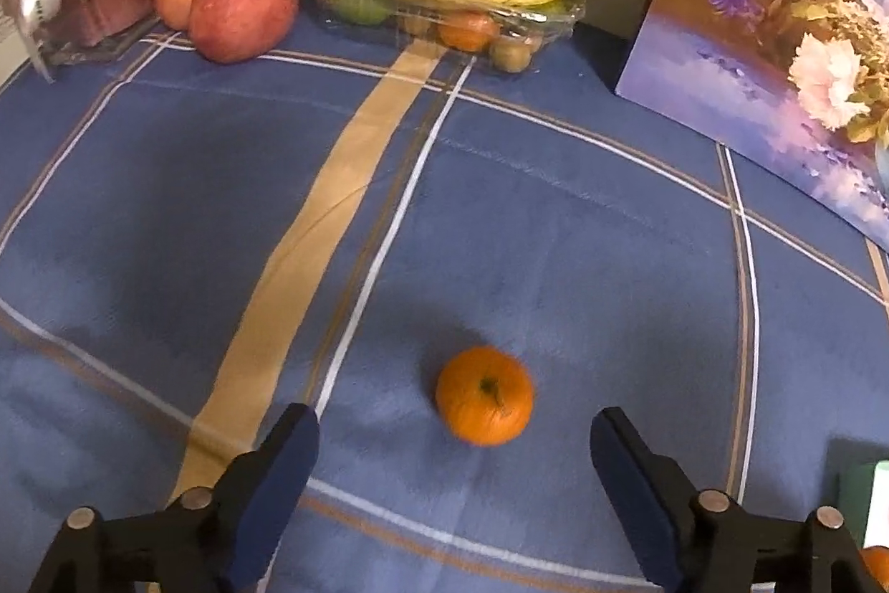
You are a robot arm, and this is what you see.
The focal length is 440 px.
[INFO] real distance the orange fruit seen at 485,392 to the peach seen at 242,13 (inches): 10.0
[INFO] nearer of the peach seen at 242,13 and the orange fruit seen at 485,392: orange fruit
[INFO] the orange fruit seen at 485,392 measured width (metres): 0.036
